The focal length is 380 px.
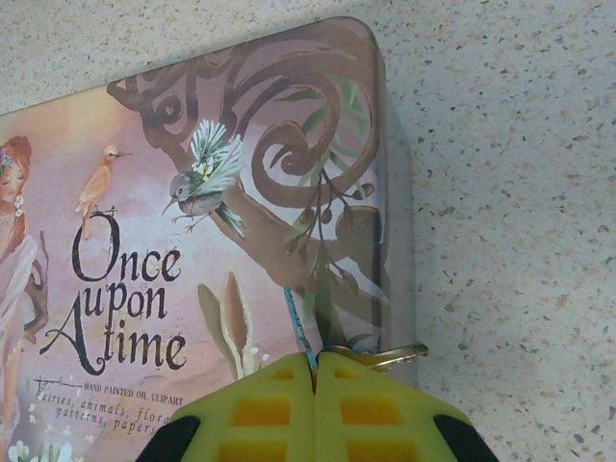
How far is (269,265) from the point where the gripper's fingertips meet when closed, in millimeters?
34

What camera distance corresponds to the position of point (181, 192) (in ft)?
0.423

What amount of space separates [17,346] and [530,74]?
9.86 inches

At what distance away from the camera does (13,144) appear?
0.569 feet

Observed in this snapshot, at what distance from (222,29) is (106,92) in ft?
0.421

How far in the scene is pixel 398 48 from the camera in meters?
0.199

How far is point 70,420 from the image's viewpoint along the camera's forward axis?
13.3 centimetres

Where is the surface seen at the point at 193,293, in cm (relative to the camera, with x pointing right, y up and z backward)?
(-3.7, -1.9, -12.0)

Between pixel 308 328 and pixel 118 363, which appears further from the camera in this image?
pixel 118 363

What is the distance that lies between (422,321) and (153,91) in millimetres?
149

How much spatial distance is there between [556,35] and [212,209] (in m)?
0.172

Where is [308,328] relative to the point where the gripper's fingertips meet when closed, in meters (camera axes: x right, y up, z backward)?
(-0.002, 0.009, -0.009)

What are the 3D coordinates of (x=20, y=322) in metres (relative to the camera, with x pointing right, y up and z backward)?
(-0.118, -0.036, -0.152)

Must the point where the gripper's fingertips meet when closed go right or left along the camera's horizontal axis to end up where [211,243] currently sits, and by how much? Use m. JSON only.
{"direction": "left", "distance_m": 0.033}

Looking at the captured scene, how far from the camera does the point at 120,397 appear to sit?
125mm

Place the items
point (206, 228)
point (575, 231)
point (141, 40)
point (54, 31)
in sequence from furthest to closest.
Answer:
point (54, 31), point (141, 40), point (575, 231), point (206, 228)

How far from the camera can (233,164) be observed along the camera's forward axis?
12.3cm

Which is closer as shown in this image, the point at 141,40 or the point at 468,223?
the point at 468,223

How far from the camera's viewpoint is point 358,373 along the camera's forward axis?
0.080 meters

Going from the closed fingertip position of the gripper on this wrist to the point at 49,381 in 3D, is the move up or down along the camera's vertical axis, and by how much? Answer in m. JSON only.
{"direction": "down", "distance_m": 0.021}

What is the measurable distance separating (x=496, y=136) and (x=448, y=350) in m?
0.100

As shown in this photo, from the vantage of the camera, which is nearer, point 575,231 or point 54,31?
point 575,231

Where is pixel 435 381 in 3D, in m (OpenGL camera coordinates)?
(0.056, -0.065, -0.166)

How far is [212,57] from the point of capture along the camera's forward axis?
13.5cm

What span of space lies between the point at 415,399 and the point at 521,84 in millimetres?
163

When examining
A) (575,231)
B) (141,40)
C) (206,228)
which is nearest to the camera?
(206,228)

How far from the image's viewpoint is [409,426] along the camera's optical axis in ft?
0.199
